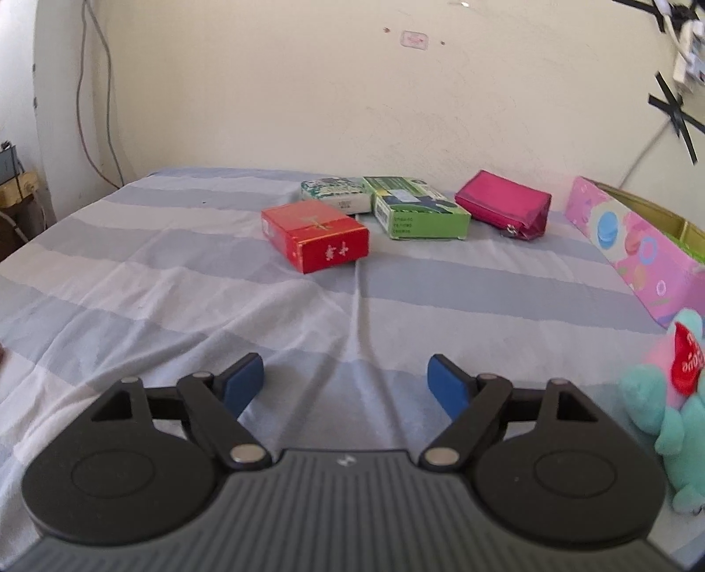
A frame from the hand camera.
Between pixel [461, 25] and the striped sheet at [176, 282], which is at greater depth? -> Pixel [461, 25].
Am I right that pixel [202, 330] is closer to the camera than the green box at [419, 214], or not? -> Yes.
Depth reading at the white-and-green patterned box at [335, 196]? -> 319 millimetres.
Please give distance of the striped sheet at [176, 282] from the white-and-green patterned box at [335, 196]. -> 174 millimetres.
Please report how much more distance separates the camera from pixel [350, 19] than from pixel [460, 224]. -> 55 millimetres.
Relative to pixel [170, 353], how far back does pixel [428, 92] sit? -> 230 millimetres.
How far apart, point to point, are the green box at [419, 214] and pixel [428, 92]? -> 240 millimetres.
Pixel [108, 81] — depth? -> 411 millimetres.
